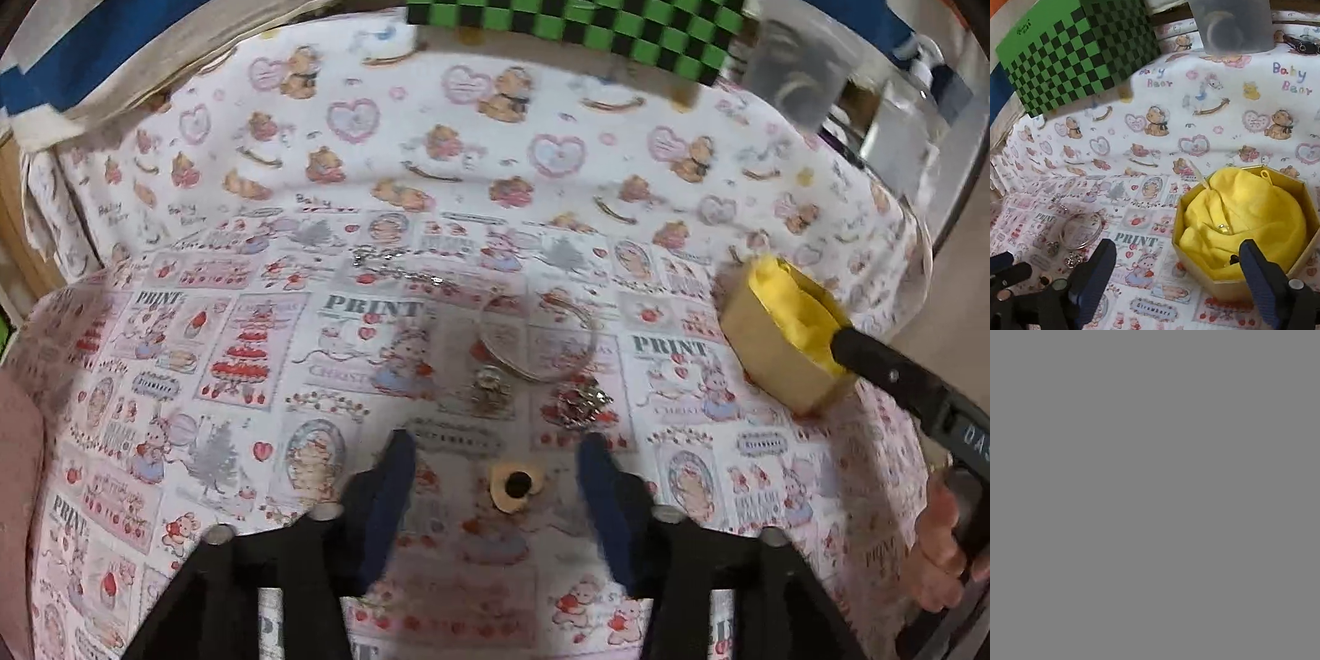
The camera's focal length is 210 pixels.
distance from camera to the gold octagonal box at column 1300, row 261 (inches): 4.0
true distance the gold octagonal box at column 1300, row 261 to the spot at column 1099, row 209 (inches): 9.5
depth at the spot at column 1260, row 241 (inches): 5.7
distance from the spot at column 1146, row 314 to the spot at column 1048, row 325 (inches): 4.8
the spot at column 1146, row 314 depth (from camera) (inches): 5.6
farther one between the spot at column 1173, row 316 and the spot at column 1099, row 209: spot at column 1099, row 209
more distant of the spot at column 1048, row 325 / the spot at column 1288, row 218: spot at column 1288, row 218
